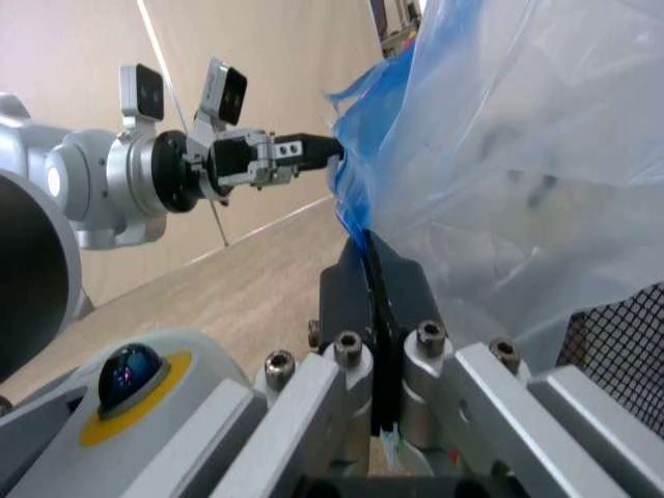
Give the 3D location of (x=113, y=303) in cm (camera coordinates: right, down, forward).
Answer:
(-159.8, 29.6, 248.1)

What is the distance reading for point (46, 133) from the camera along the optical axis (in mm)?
396

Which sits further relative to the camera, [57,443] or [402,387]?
[57,443]

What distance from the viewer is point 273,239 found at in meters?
1.951

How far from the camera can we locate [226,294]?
1.440 metres

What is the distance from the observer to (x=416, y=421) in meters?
0.093

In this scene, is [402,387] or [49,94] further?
[49,94]

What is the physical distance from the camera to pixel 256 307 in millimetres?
1157

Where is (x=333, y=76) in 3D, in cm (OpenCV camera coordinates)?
(3.1, -82.7, 212.9)

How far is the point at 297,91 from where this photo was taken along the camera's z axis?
216.8 cm

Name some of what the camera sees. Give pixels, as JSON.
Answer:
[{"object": "garbage bag", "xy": [518, 166]}]

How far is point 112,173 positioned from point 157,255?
7.716 ft

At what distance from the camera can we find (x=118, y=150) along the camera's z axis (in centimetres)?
36.8

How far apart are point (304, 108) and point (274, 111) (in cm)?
19.9

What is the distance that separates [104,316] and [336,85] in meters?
1.928

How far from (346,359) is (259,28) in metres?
2.301

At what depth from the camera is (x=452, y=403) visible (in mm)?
81

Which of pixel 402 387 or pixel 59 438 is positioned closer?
pixel 402 387
